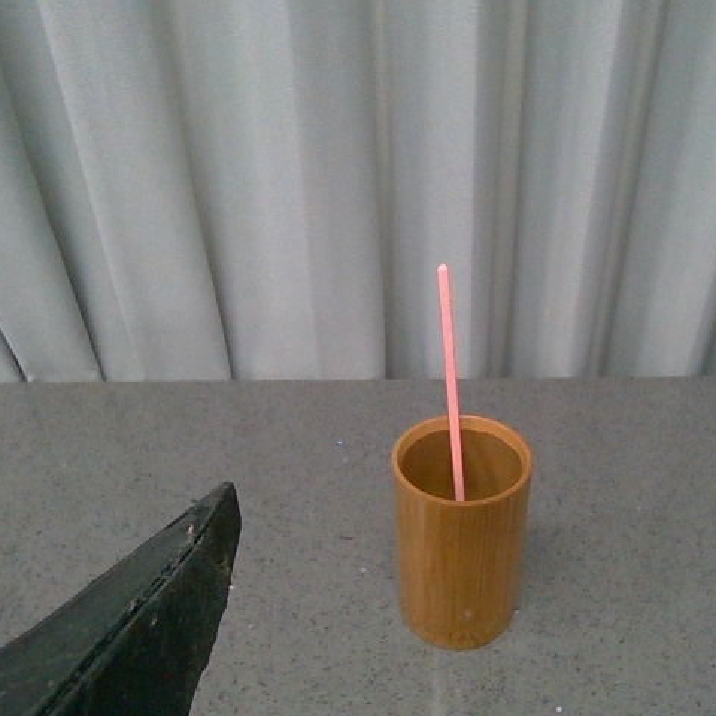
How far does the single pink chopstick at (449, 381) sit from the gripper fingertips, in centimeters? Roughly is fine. My estimate: 28 cm.
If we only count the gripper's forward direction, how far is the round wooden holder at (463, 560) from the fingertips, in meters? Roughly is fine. I'd say 0.16 m.
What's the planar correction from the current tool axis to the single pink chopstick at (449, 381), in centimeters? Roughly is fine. Go 1 cm to the right and 13 cm down.
